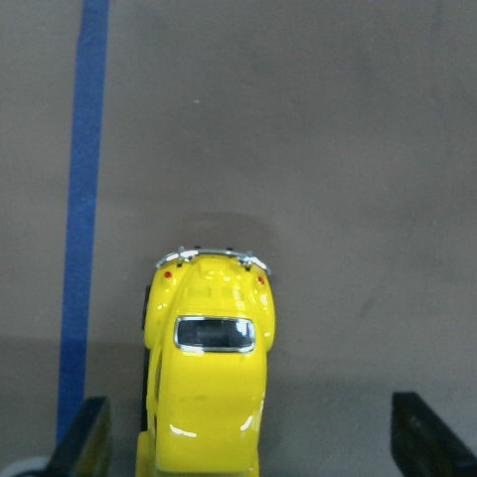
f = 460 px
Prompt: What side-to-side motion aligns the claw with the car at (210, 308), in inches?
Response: 0.5in left

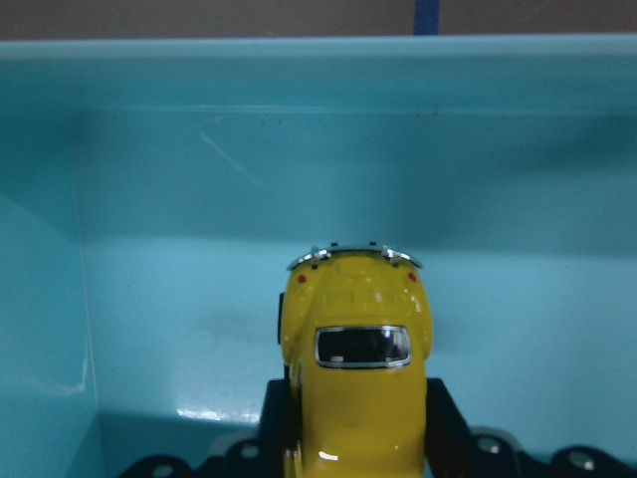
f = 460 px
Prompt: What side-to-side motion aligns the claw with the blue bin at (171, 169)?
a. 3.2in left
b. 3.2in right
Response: a

